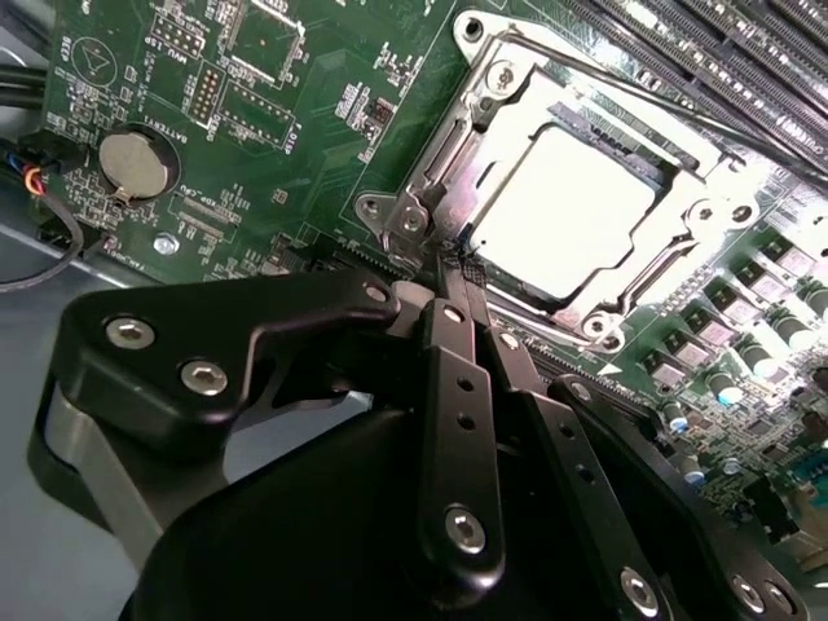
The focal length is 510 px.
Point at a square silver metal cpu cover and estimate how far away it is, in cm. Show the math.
Pixel: (564, 214)
Edges: (525, 281), (607, 157)
Size in pixels = sqrt((607 - 525)^2 + (281 - 157)^2) = 149 px
Actual size ≈ 4.2 cm
Distance = focal length * actual size / size in pixels = 510 * 4.2 / 149 = 14.4 cm
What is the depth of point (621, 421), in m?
0.113
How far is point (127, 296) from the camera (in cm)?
7.7
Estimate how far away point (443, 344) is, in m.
0.106
